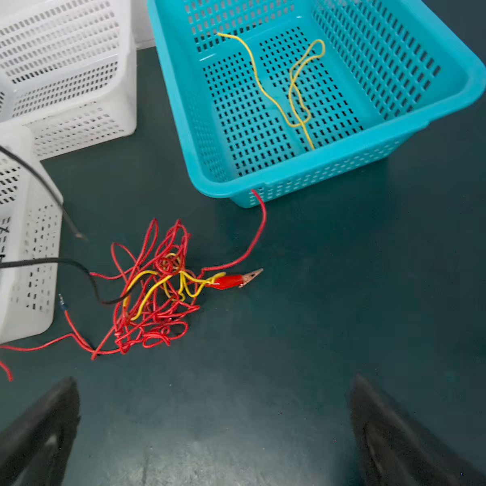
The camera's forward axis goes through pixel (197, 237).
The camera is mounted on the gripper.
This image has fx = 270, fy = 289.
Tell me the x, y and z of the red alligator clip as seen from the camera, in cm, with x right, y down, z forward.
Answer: [2.6, 4.7, 30.2]
